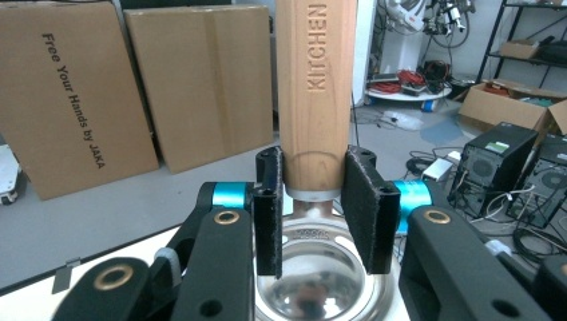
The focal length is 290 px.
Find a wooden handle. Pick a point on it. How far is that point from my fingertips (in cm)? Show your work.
Where the fingertips would meet: pixel (306, 177), depth ≈ 11.2 cm
Wooden handle: pixel (316, 23), depth ≈ 8.9 cm
Forward = object depth - fingertip depth = 8.9 - 11.2 = -2.3 cm
Right of the fingertips ≈ 0.1 cm
Down from the fingertips ≈ -4.9 cm
Straight-line distance = √(forward² + right² + down²) = √((-2.3)² + 0.1² + (-4.9)²) = 5.4 cm
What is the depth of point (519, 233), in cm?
131.5
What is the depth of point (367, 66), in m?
2.31
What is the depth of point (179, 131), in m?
1.68
